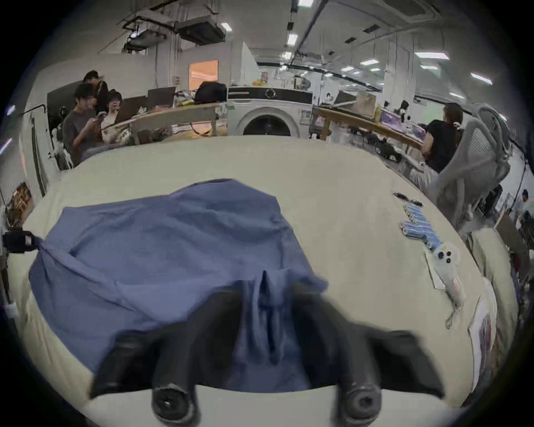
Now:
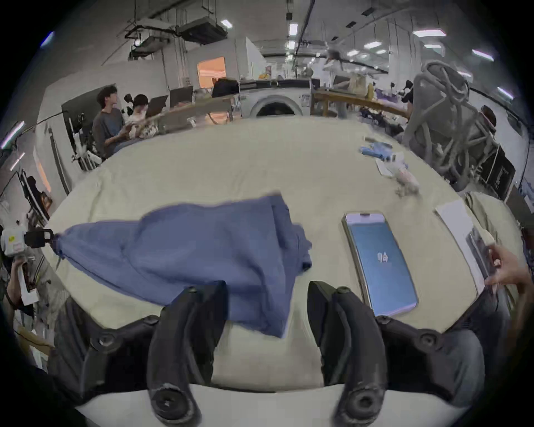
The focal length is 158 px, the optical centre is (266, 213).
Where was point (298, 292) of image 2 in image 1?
out of view
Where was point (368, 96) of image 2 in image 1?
[375, 119]
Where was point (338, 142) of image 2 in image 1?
[370, 204]
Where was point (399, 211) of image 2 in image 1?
out of view
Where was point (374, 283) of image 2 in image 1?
out of view
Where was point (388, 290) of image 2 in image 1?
out of view
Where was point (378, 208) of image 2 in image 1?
out of view
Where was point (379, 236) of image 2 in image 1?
out of view
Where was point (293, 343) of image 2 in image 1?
out of view
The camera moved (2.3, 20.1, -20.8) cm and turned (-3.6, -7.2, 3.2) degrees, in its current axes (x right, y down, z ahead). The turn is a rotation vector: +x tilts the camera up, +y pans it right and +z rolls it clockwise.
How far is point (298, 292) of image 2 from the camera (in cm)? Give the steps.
Match in image 1: out of view, so can't triangulate
Estimated depth ≈ 16.1 cm
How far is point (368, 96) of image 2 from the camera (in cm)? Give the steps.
Match in image 1: (375, 119)
Lens distortion: too large to triangulate
Estimated depth ≈ 95.6 cm
